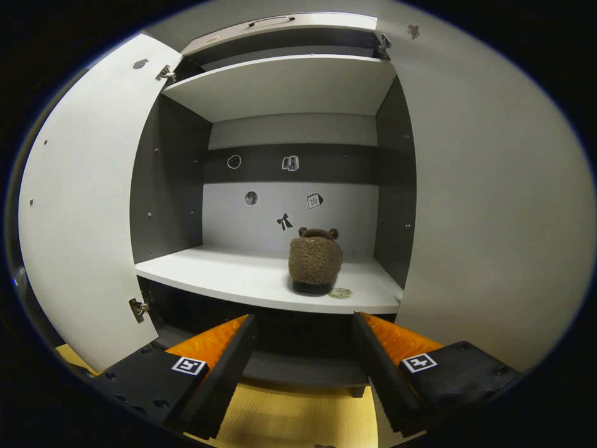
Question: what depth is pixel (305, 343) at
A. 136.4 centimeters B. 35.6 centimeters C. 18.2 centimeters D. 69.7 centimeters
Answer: B

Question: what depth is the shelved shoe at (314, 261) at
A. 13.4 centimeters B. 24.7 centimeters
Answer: B

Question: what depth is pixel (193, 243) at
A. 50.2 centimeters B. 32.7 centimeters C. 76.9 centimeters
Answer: A

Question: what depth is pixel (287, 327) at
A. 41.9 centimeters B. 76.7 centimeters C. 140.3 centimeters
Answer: A

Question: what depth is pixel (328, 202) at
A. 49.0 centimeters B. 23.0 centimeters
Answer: A

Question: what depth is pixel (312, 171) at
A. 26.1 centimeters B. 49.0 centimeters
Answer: B

